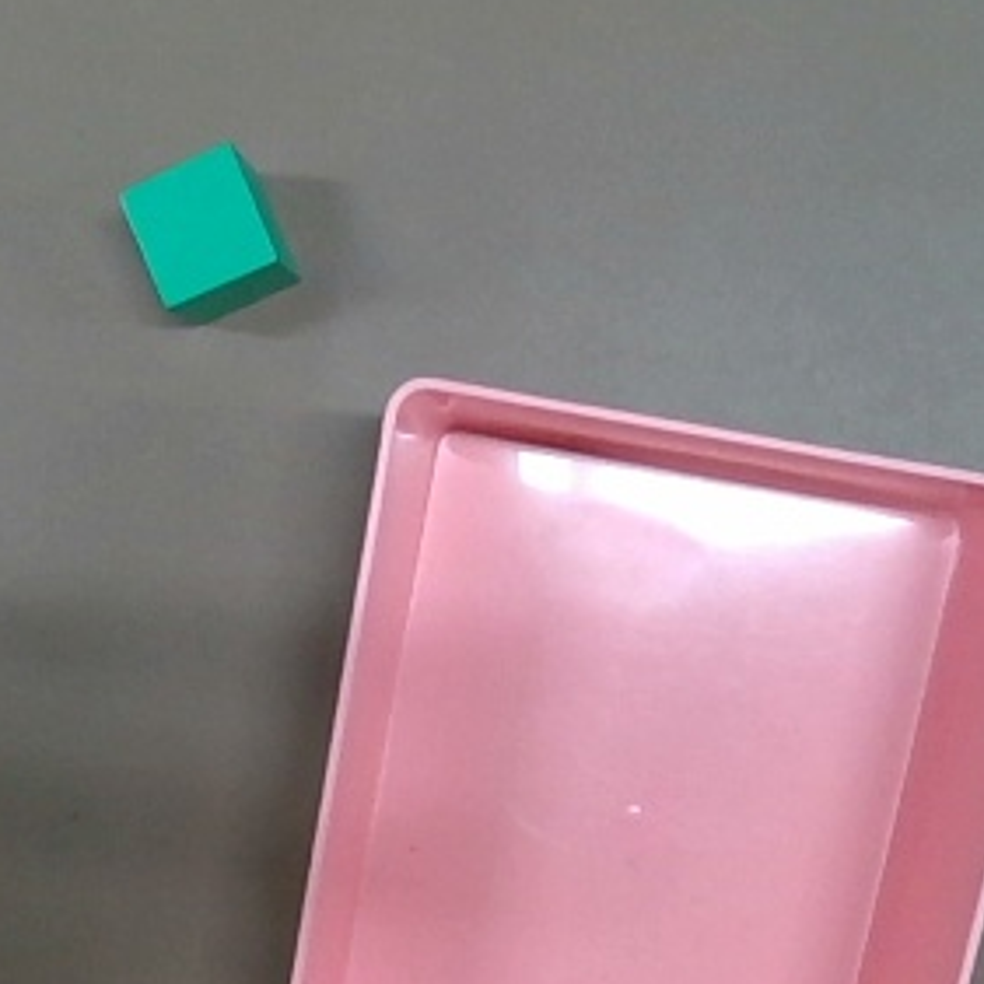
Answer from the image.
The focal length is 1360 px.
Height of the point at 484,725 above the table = 0mm
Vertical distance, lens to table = 578mm
